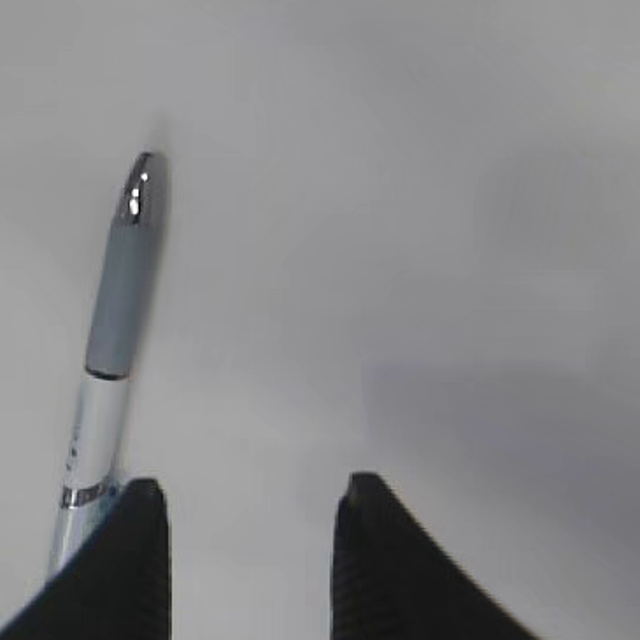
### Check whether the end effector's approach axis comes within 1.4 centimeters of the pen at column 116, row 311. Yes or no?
No

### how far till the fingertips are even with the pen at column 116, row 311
Around 8.9 centimeters

